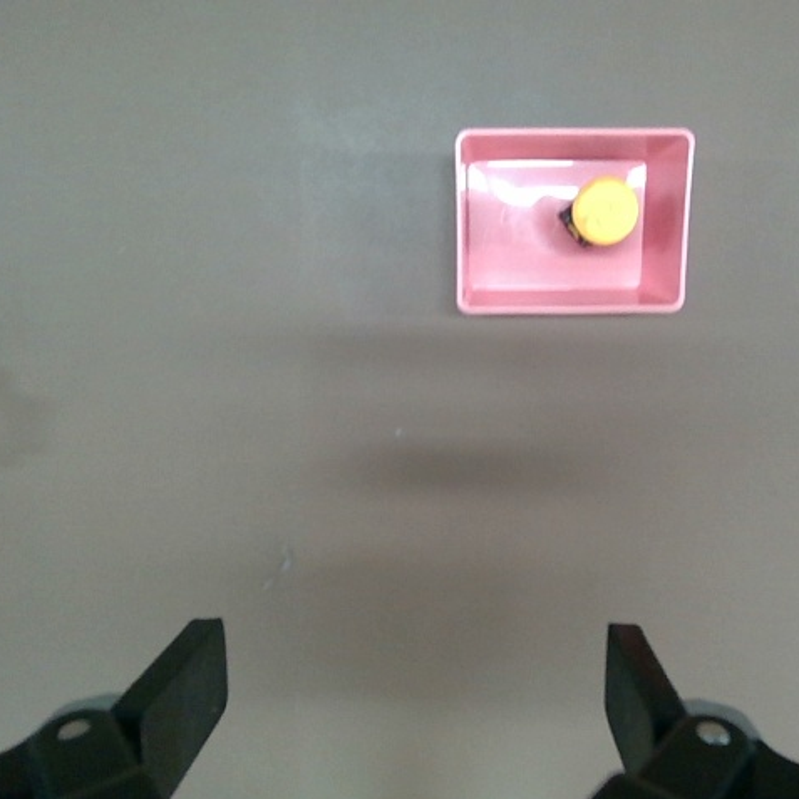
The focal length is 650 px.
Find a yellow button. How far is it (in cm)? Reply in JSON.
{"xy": [607, 205], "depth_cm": 38.2}
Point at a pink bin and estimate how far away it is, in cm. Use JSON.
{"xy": [521, 267], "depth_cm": 46.9}
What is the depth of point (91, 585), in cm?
51.9
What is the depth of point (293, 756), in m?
0.562
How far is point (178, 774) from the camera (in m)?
0.126
